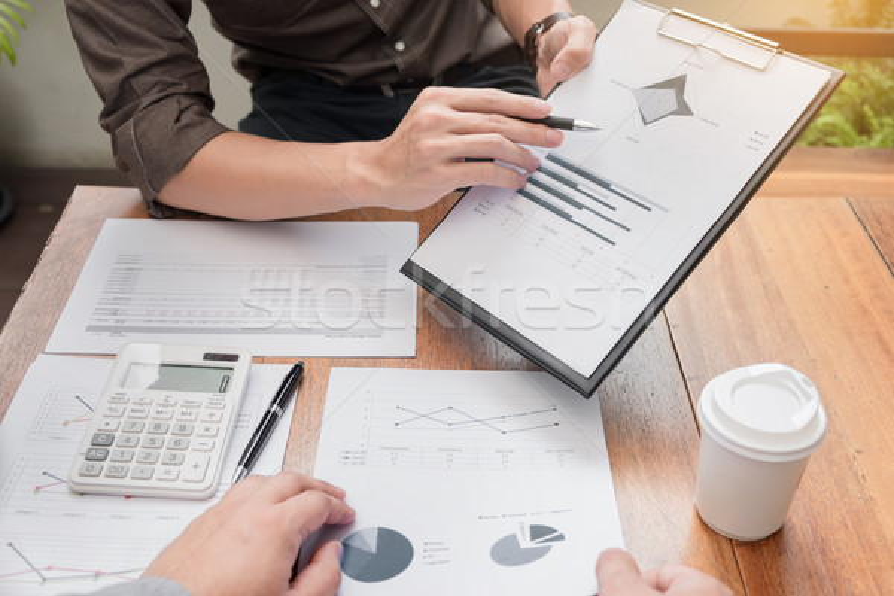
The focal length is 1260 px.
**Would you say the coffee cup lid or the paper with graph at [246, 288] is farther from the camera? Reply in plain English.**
Farther: the paper with graph

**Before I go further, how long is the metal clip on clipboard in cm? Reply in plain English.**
Somewhere around 9.8 centimetres.

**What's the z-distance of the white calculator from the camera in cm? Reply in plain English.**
It's 97.5 centimetres away.

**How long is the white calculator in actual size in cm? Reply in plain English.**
Somewhere around 16.7 centimetres.

